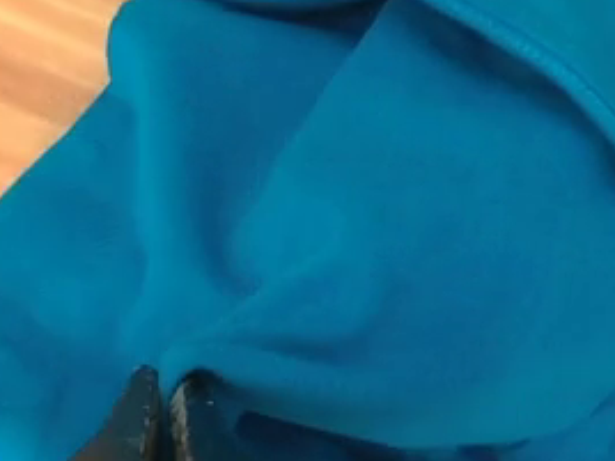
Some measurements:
[INFO] closest between the point at x=95, y=33 and the point at x=586, y=292: point at x=586, y=292
[INFO] camera depth of the point at x=572, y=336 (cm): 17.9
[INFO] distance camera to the point at x=145, y=439 (cm): 10.6
[INFO] range to the point at x=574, y=459 (cm): 23.3
[INFO] sensor-to-point at x=5, y=198 distance (cm): 19.6
[INFO] the point at x=368, y=402 camera distance (cm): 15.8
